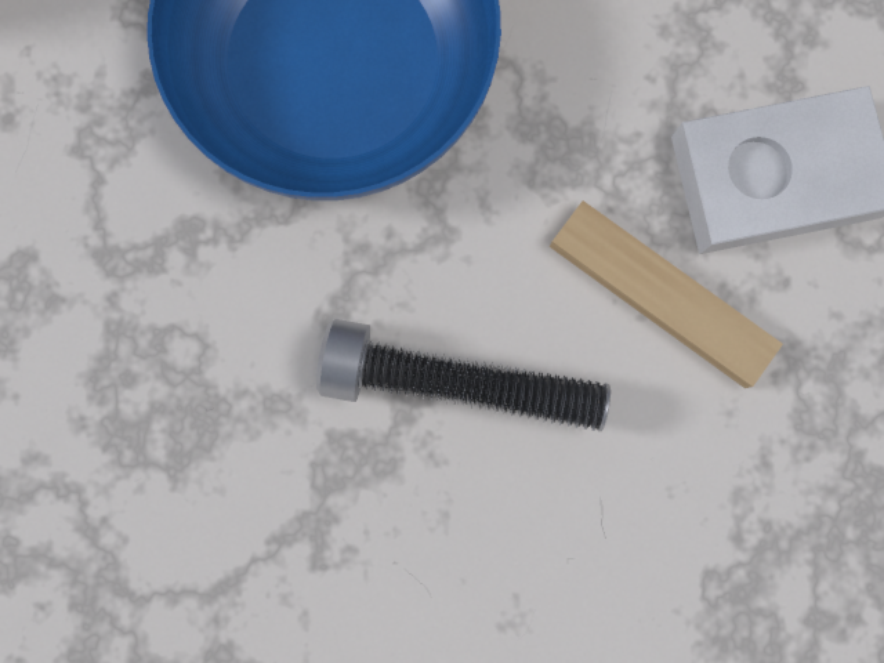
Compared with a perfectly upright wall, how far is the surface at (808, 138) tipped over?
90 degrees.
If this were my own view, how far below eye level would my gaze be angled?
83 degrees.
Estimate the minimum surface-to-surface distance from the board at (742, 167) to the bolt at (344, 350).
0.055 metres.
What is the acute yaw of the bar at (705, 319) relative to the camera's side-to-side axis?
37 degrees.
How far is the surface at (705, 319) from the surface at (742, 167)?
0.051 metres.
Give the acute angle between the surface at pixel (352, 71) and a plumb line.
90 degrees.
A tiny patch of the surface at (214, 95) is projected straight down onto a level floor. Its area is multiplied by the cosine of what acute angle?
32 degrees.
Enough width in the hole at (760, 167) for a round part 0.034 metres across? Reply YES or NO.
NO.
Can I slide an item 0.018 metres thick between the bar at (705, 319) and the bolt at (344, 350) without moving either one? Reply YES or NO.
YES.
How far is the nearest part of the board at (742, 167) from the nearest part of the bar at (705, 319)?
0.011 metres.
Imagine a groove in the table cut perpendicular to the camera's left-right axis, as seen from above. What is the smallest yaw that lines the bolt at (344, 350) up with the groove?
81 degrees.
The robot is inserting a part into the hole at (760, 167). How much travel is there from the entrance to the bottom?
0.005 metres.
